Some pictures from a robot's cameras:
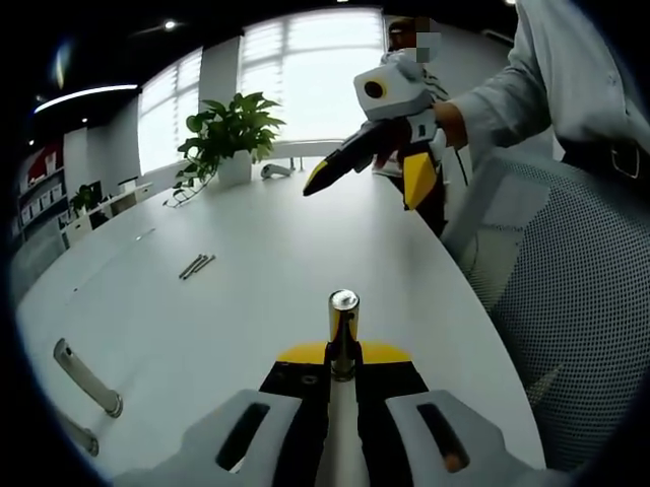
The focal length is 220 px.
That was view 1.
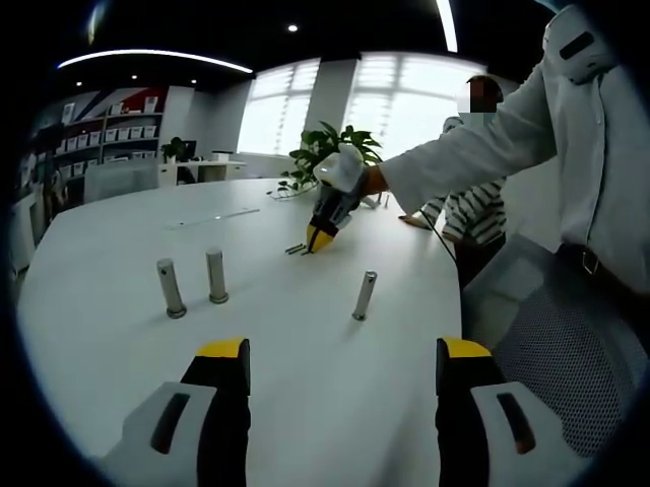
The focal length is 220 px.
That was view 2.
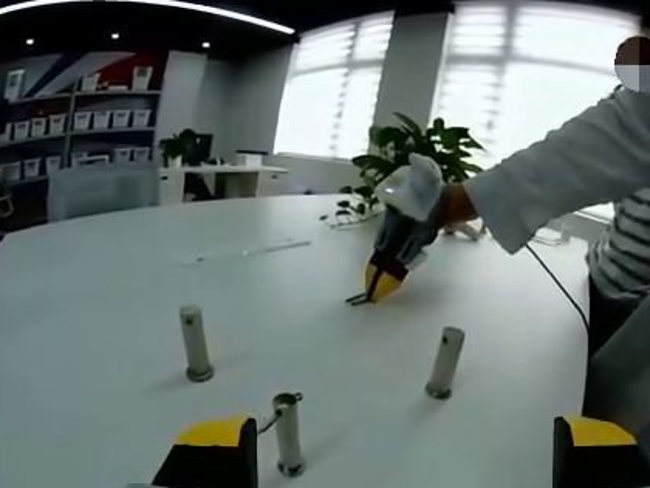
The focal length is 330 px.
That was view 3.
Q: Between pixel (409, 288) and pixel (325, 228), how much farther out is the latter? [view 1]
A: Just about 12.9cm.
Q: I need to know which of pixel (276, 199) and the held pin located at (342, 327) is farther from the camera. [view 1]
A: My answer is pixel (276, 199).
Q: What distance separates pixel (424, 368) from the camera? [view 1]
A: The camera is 11.8cm from pixel (424, 368).
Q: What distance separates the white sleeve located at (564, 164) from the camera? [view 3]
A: I'd estimate 31.0cm.
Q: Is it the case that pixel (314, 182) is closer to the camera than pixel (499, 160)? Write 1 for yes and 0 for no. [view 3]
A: 0
